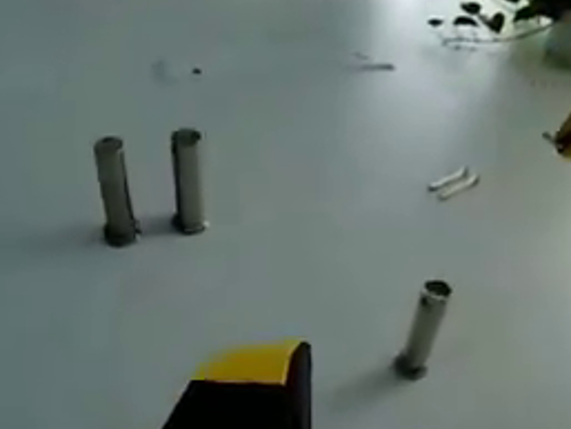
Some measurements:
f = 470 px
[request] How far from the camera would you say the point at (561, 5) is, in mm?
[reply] 599 mm
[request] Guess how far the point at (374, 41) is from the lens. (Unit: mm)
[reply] 640 mm
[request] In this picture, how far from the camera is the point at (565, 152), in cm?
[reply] 19 cm
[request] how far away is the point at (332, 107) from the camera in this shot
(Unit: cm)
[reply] 47 cm
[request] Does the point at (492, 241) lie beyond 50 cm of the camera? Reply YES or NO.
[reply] NO
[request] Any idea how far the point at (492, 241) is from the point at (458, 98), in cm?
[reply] 26 cm
